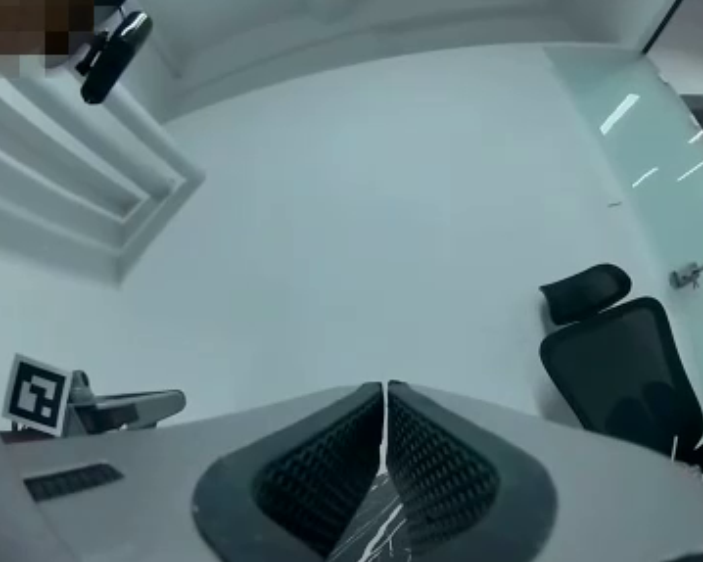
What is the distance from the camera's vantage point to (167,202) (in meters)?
1.297

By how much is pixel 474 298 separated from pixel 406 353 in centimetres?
31.3

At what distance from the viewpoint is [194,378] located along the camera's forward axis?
3.646 feet

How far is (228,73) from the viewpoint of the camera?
1.601 meters

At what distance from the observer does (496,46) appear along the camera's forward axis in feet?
3.996

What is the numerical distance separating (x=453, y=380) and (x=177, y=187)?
1.468m

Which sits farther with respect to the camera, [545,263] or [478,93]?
[478,93]

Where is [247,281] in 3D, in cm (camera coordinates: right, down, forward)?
(-40.6, 0.6, 115.3)

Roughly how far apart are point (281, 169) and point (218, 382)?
0.904 metres

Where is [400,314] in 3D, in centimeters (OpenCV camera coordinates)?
(17.1, 12.0, 104.4)

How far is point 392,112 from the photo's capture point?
1210mm

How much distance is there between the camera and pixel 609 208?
3.205ft

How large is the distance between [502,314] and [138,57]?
2.404 meters

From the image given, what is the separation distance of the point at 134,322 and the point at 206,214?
0.582 m

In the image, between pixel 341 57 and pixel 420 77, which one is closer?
pixel 420 77

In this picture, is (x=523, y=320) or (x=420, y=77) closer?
(x=523, y=320)

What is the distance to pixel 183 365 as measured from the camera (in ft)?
3.706

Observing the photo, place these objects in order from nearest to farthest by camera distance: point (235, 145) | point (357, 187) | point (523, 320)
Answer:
point (523, 320)
point (357, 187)
point (235, 145)

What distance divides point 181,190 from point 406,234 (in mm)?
1076

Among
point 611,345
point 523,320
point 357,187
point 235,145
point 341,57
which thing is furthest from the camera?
point 341,57

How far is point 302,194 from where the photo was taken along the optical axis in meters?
1.190

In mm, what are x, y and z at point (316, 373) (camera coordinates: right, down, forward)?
(-126, 326, 1051)

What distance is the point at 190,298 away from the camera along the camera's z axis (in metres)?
1.178
